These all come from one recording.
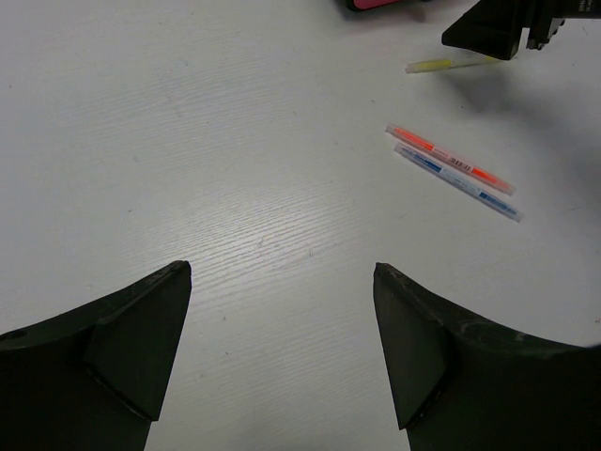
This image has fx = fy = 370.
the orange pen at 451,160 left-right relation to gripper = Right
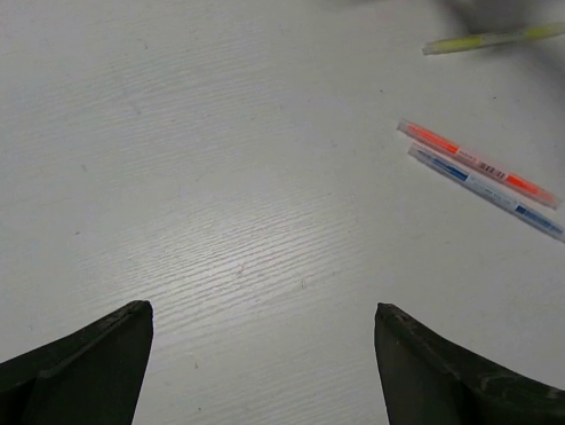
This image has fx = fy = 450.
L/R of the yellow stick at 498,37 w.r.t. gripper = Right
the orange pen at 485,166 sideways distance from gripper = 18 centimetres right
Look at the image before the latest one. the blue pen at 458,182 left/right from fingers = 18 centimetres right
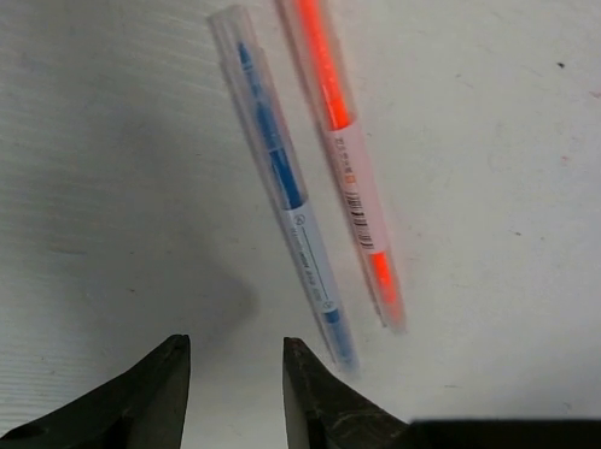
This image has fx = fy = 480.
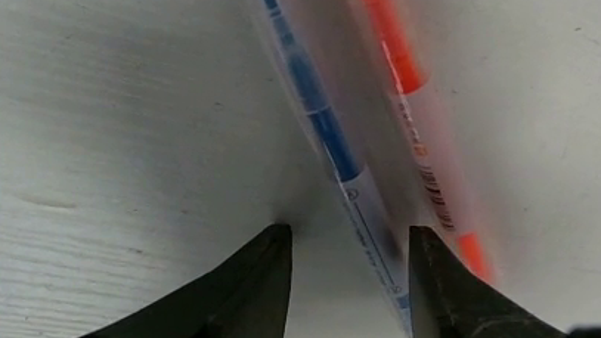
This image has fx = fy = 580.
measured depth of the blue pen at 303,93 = 12 centimetres
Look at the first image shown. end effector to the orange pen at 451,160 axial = 23 centimetres
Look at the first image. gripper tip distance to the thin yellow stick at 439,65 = 39 centimetres
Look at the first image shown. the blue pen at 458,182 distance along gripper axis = 20 centimetres
